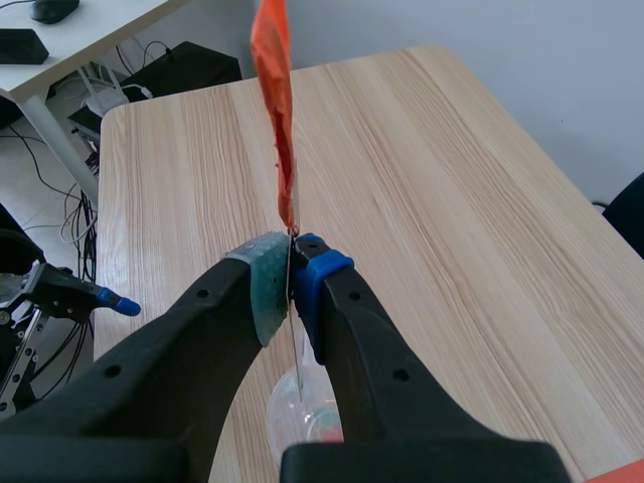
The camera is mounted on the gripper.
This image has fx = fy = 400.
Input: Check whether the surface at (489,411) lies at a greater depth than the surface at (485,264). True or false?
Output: False.
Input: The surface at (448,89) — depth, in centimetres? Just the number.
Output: 63.9
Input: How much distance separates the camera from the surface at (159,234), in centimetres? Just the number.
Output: 48.2
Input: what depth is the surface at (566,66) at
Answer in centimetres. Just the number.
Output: 72.0
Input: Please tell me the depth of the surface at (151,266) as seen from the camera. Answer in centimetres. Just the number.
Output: 45.6
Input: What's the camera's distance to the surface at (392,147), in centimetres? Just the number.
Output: 56.2
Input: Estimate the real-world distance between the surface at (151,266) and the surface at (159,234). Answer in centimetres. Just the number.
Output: 4.5
